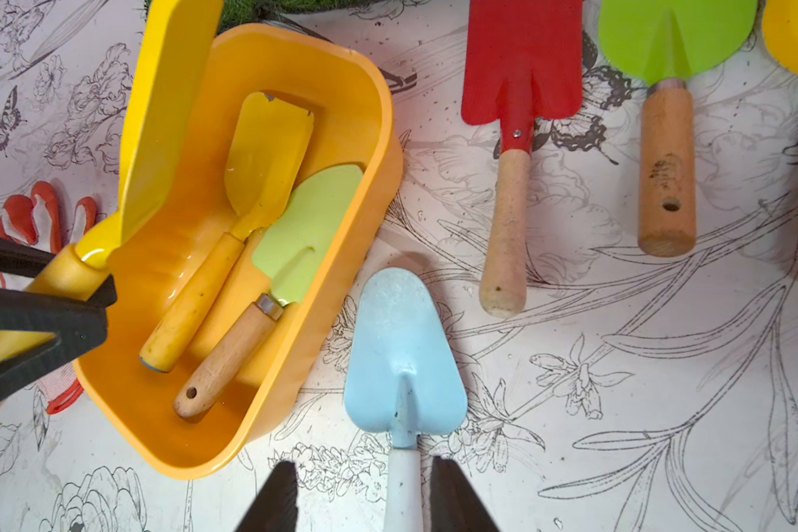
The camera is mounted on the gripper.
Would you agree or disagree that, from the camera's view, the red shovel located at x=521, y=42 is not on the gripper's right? Disagree.
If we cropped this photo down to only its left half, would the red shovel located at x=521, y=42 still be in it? No.
